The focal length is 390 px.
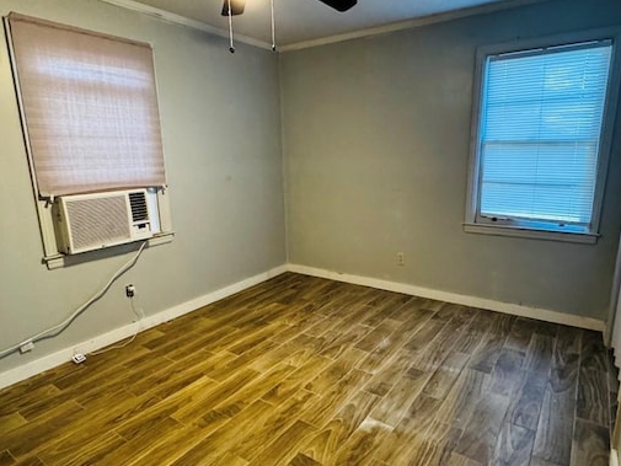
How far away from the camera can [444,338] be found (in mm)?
2988

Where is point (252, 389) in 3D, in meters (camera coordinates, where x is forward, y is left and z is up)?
(2.41, 0.36, -0.98)

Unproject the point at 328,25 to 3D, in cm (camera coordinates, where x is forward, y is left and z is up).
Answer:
(354, -17, 187)

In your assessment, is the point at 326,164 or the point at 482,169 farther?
the point at 326,164

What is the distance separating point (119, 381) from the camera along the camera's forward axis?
8.31 feet

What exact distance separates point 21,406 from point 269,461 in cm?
162

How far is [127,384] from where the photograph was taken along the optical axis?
2506 millimetres

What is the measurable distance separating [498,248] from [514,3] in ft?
6.40

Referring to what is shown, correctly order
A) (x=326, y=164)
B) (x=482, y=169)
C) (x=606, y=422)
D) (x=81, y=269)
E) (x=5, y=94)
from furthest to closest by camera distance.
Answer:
(x=326, y=164) > (x=482, y=169) > (x=81, y=269) > (x=5, y=94) > (x=606, y=422)

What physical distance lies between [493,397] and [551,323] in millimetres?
1321

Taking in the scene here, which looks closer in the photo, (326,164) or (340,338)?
(340,338)

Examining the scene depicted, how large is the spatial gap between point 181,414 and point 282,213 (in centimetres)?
279

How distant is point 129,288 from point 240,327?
950 mm

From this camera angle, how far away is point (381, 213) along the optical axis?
4.00 metres

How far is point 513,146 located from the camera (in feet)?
10.5

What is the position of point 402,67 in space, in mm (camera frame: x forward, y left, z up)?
(3602, -852, 1527)

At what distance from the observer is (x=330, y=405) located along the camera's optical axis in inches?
87.9

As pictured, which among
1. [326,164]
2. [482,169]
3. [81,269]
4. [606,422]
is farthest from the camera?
[326,164]

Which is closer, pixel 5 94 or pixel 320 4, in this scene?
pixel 5 94

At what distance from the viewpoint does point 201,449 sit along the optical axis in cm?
192

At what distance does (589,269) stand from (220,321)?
3.04 meters

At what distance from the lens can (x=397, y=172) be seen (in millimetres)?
3817

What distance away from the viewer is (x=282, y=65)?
431 centimetres
